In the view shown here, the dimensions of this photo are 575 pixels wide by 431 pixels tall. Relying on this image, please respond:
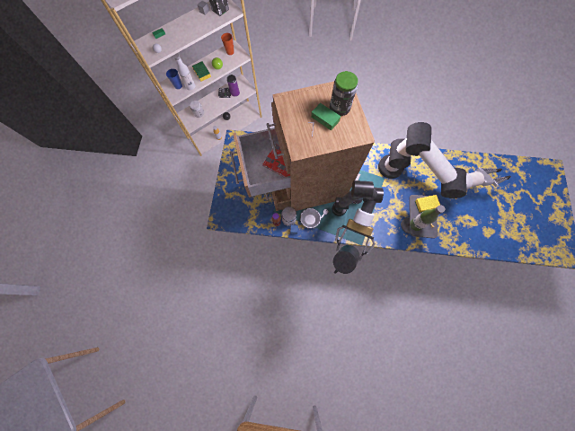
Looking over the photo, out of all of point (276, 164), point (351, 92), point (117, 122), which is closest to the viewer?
point (351, 92)

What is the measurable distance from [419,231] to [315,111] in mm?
739

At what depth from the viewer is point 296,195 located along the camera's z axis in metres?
1.318

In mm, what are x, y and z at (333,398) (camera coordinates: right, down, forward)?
(292, 1154, 1797)

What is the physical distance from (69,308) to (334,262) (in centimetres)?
196.2

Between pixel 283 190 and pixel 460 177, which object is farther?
pixel 283 190

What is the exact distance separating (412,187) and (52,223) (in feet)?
8.411

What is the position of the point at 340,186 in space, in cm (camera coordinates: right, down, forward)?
(25.4, -13.9, 135.0)

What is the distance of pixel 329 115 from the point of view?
3.328 feet

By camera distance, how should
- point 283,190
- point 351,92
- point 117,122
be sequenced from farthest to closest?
point 117,122 > point 283,190 > point 351,92

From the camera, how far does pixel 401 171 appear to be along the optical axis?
1.563 m

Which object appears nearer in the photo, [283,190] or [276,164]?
[276,164]

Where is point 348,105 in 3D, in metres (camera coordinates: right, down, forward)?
(0.211, -0.383, 0.990)

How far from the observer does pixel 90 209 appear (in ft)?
7.213

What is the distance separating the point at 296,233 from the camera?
58.97 inches

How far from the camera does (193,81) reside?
1797mm

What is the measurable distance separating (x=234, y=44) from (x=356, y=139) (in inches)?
53.51

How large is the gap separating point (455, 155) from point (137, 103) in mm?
2505

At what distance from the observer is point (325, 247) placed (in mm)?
2085

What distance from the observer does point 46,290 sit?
2.021 metres

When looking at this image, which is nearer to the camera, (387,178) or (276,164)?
(276,164)

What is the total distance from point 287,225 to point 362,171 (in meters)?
0.528

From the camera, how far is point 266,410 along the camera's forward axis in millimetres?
1781
